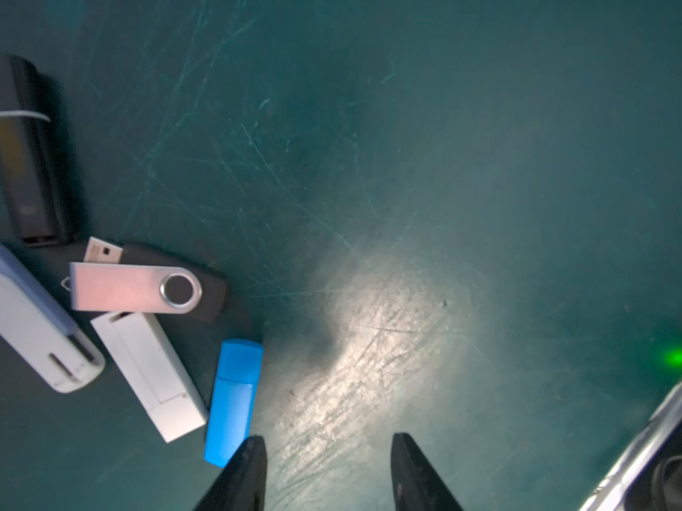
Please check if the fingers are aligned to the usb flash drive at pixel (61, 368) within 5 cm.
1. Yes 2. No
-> 2
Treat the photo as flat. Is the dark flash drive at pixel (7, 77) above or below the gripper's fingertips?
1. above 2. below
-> 1
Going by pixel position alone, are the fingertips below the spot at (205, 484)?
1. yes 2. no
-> 2
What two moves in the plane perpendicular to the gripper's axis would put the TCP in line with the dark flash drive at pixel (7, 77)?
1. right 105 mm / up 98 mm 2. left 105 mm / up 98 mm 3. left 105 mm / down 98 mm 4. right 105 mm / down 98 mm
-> 2
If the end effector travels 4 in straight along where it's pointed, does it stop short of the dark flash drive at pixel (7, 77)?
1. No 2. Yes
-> 1
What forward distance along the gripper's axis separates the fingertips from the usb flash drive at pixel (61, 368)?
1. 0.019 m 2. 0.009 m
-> 1
